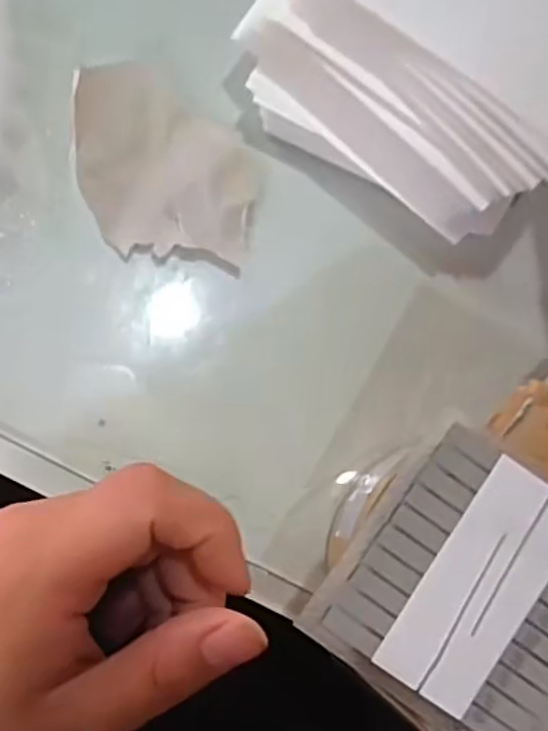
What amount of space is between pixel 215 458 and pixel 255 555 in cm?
4.1

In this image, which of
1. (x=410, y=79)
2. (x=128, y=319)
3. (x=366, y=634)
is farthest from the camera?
(x=128, y=319)

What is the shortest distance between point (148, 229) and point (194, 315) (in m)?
0.036

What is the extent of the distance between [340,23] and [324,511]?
165 mm

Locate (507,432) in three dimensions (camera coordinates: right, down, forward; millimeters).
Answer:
(76, 24, 257)

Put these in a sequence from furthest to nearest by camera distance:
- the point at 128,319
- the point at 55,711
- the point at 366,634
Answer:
the point at 128,319
the point at 366,634
the point at 55,711

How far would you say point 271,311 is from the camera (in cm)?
30.1

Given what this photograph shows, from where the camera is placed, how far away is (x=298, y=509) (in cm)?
29.0

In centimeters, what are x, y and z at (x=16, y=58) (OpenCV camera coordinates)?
(-9.4, -10.7, 28.3)

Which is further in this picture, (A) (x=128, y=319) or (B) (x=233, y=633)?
(A) (x=128, y=319)

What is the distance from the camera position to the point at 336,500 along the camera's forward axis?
11.49 inches

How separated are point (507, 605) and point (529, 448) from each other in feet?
0.171

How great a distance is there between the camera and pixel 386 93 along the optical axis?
268 millimetres

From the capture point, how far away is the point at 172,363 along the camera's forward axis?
292 mm

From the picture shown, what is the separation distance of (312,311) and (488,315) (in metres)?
0.071

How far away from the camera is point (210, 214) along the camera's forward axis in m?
0.295

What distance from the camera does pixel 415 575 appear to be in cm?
24.2

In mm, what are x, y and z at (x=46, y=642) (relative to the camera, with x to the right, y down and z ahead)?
(-59, 72, 180)

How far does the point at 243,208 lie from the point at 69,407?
0.329ft

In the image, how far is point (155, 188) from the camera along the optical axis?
294 millimetres

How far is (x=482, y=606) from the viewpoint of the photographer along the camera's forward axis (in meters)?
0.243

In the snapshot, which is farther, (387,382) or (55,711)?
(387,382)

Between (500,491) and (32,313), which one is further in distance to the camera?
(32,313)
